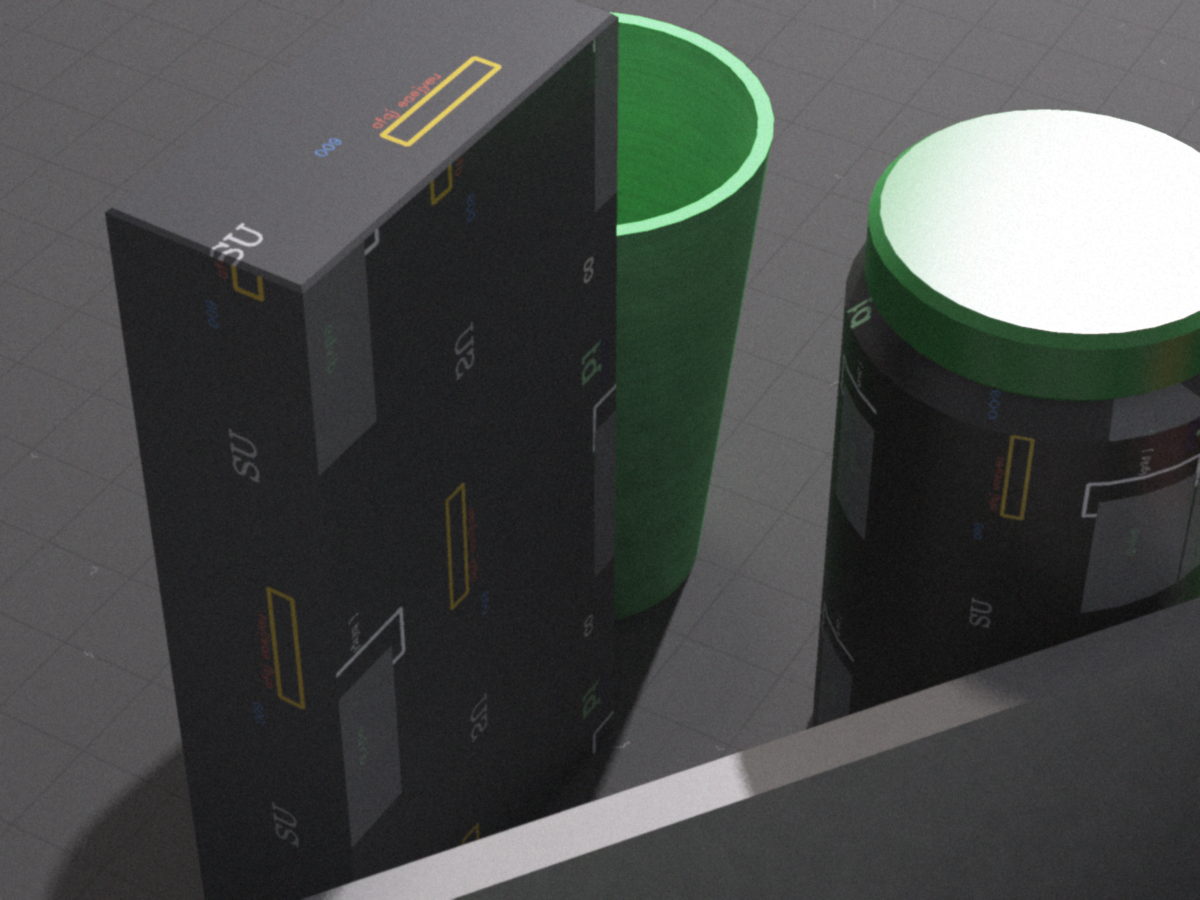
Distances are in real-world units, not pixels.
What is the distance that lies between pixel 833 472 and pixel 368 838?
0.368 ft

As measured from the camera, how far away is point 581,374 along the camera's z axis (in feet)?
1.644

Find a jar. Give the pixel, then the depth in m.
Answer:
[1012, 403], 0.473 m

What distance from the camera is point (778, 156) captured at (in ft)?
2.411

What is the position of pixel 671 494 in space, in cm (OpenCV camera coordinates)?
(1.5, 0.9, 58.3)

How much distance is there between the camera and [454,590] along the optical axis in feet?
1.600

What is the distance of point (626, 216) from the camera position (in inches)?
23.65

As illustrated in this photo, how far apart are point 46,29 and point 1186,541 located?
408 millimetres

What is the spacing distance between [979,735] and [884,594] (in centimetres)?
4.0

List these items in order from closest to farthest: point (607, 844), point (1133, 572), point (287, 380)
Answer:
point (287, 380), point (607, 844), point (1133, 572)

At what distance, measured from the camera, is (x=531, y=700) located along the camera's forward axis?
53.5 centimetres

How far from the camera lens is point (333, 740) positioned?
1.549 ft

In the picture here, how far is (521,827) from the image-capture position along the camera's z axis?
1.517 ft

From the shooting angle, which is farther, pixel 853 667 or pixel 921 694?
pixel 853 667

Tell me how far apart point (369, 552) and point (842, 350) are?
103mm

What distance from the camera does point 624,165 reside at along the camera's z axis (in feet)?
1.947

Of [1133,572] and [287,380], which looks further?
[1133,572]

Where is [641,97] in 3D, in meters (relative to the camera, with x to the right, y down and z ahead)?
(0.009, -0.074, 0.583)
